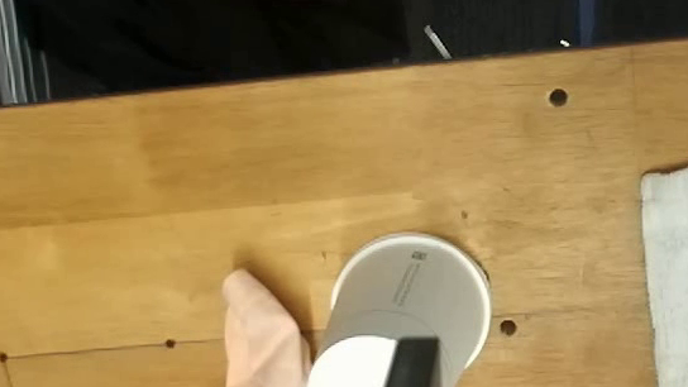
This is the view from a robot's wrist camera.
**How far do you reckon the surface at (371, 252) is from the surface at (12, 4)? I need it in m.**
1.11 meters

**Guess how far the surface at (320, 205) is from the lens. I need it in m.**
0.53 meters

**Where along the depth axis is the surface at (307, 6), counting from the camera? I need it in m.**
1.39 meters

**Please report the distance between the lens and the surface at (15, 57). I need it in m.**
1.50 meters

**What is the Euclidean distance between the surface at (287, 103) and the surface at (15, 57)? I need it in m.**
1.09 meters

**What's the camera's distance to the surface at (111, 84)? I need it in m.**
1.44 meters

**Along the viewing direction, how far away is the surface at (287, 103)? I need it in m.**
0.52 meters

